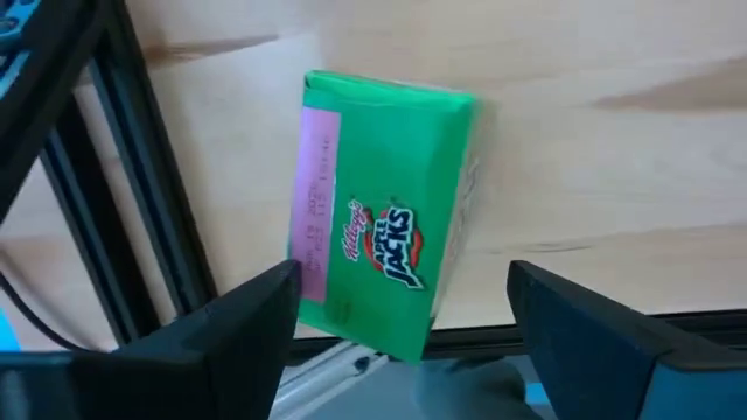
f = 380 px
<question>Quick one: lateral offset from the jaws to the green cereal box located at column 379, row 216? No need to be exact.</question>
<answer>1 cm to the left</answer>
